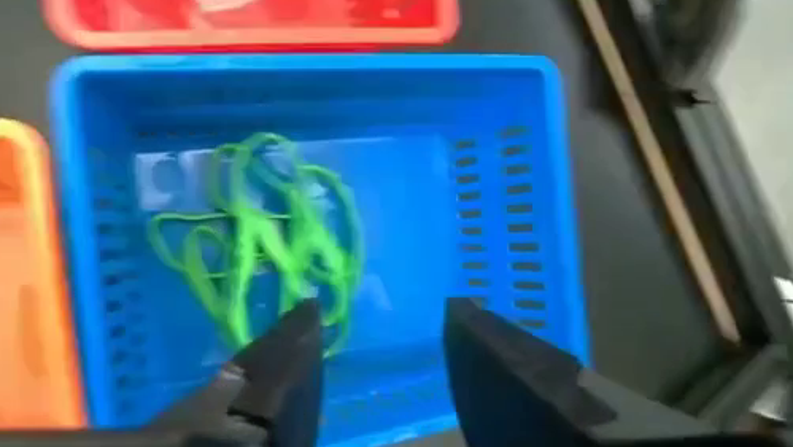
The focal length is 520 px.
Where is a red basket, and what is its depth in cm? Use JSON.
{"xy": [129, 2], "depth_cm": 18.1}
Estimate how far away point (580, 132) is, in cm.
24.9
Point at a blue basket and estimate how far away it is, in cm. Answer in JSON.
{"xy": [436, 128], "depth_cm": 21.4}
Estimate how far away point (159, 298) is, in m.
0.183
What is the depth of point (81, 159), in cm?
12.7
